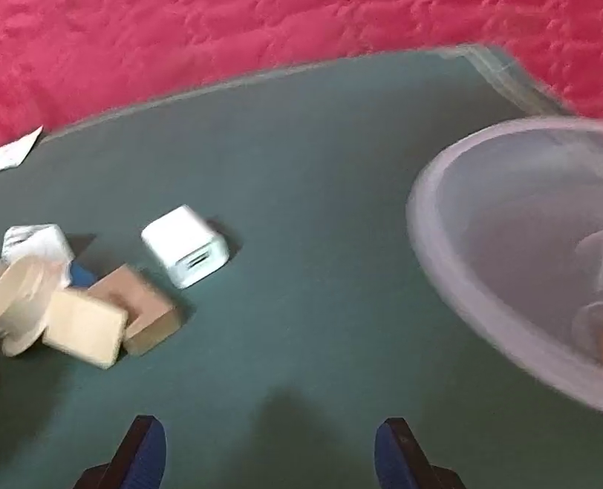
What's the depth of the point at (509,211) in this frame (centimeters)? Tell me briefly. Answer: 24.0 cm, roughly.
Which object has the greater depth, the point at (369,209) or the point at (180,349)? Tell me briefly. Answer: The point at (369,209).
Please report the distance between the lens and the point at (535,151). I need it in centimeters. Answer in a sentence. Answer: It's roughly 25.8 cm from the lens.
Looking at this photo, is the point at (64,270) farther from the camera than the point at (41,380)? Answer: yes
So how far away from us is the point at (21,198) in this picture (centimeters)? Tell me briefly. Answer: Roughly 42.3 cm from the viewpoint.
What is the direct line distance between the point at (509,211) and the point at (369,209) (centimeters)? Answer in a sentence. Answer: My estimate is 8.2 cm.
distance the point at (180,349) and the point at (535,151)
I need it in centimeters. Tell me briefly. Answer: About 23.7 cm.
